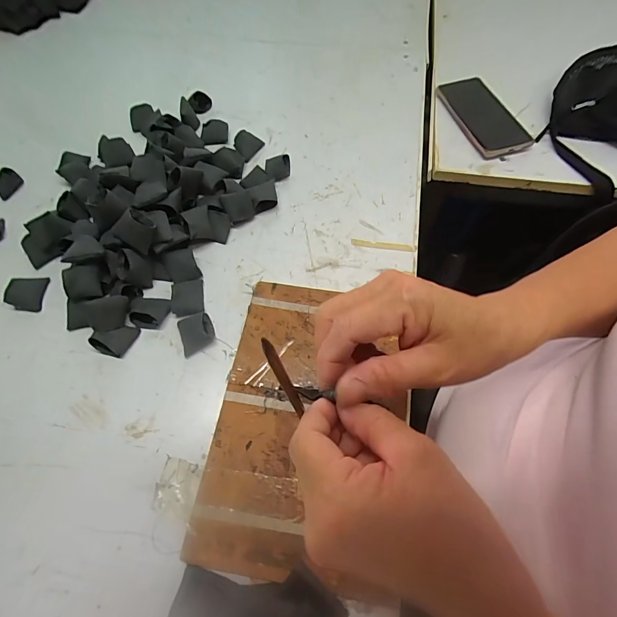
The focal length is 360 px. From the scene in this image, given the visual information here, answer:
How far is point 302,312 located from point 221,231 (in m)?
0.155

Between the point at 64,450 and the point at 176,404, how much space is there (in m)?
0.111

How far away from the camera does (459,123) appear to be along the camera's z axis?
0.540 metres

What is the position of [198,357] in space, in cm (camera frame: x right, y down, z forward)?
(-11.9, 5.3, 39.0)

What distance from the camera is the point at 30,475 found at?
1.125ft

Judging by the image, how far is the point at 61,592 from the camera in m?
0.300

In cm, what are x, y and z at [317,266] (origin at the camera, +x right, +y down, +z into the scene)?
(1.0, -5.1, 43.9)

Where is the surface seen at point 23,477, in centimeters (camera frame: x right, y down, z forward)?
(-27.2, 16.1, 34.2)

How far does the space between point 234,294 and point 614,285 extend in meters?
0.345

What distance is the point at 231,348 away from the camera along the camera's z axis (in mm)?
394

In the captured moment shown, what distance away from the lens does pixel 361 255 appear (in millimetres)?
445

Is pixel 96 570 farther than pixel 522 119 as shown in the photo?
No

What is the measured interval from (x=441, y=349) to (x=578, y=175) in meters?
0.457

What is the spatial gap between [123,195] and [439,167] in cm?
41.7

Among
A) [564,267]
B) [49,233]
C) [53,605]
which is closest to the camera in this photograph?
[564,267]

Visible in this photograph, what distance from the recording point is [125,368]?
15.26 inches

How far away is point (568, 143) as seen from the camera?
51.1cm

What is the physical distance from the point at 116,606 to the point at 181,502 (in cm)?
8.6

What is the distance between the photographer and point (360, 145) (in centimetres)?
53.6

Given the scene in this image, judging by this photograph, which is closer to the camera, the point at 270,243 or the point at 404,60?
the point at 270,243

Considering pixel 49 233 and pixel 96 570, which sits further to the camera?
pixel 49 233

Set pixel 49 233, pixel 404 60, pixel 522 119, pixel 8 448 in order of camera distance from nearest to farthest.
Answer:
pixel 8 448 → pixel 49 233 → pixel 522 119 → pixel 404 60

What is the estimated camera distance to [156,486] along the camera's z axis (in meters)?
0.334
